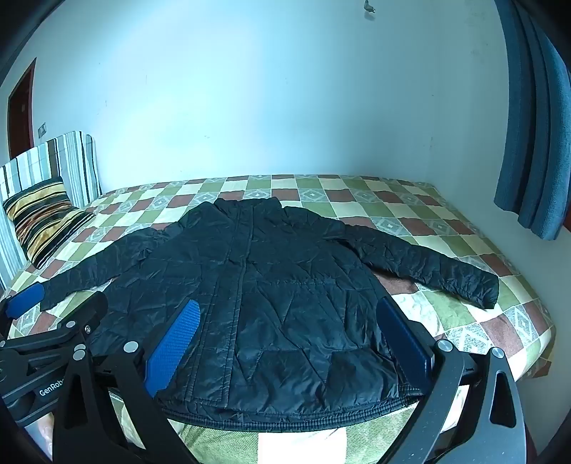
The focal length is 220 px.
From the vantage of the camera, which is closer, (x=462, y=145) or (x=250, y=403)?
(x=250, y=403)

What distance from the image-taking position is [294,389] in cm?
21.6

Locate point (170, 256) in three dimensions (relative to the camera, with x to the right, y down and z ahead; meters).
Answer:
(-0.266, 0.039, 0.445)

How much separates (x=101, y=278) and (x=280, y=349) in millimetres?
465

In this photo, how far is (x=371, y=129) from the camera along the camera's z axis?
860mm

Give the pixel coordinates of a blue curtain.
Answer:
(531,143)

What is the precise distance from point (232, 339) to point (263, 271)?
164 mm

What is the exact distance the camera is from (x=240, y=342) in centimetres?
27.0

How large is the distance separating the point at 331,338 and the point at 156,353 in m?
0.270

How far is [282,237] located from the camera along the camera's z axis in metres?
0.528

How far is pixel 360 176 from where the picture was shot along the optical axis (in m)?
0.934

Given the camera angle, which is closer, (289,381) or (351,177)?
(289,381)

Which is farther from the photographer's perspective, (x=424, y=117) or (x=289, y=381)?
(x=424, y=117)

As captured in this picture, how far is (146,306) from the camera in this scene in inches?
12.21

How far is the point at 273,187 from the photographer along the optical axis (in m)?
0.829

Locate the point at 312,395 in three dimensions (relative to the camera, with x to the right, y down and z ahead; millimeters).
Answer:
(28, 184, 210)

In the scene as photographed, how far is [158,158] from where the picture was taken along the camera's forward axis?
3.000 feet

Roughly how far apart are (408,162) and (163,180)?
1.248 metres
